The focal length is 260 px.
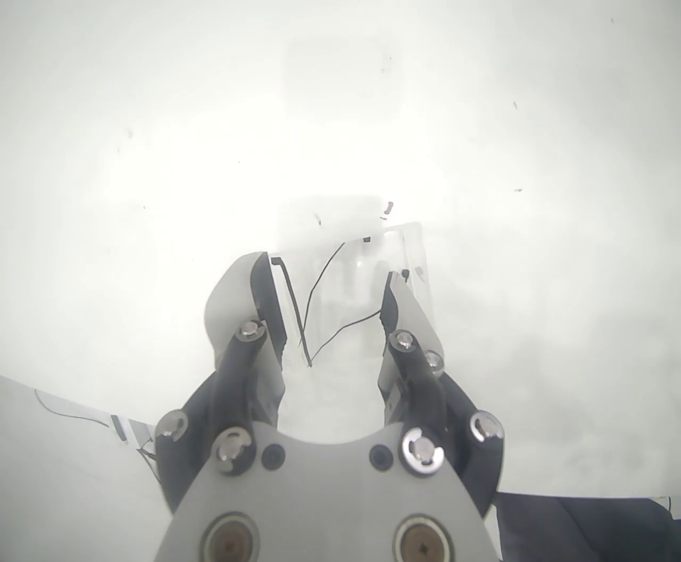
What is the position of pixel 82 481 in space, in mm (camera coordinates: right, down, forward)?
(-1393, 1125, 1266)

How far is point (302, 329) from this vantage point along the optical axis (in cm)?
18.2

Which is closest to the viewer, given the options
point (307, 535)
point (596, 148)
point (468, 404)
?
point (307, 535)

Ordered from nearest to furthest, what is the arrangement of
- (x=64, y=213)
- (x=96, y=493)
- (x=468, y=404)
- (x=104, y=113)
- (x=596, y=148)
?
(x=468, y=404)
(x=596, y=148)
(x=104, y=113)
(x=64, y=213)
(x=96, y=493)

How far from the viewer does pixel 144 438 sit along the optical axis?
1098 mm

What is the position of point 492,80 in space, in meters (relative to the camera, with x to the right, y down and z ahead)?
(0.091, -0.113, 0.134)

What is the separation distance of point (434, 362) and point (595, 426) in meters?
0.193

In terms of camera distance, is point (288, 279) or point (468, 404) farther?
point (288, 279)

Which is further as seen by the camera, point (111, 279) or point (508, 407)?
point (111, 279)

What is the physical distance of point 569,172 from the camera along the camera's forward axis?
0.138 m

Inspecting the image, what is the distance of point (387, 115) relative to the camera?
0.480 feet

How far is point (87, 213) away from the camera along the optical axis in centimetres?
18.6

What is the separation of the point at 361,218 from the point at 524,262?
4.10 inches

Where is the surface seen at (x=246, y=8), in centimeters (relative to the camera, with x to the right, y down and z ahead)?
(-5.2, -16.7, 14.3)

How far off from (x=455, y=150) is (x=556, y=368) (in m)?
0.159

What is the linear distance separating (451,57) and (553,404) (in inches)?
9.23

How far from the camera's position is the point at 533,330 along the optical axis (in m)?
0.160

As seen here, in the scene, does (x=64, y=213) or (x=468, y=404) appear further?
(x=64, y=213)

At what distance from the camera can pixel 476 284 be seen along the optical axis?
0.159 meters

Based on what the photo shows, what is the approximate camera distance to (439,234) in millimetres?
156

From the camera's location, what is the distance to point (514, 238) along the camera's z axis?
0.492ft

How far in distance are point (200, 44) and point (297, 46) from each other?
64 mm

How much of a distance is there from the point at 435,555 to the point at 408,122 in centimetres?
17.9
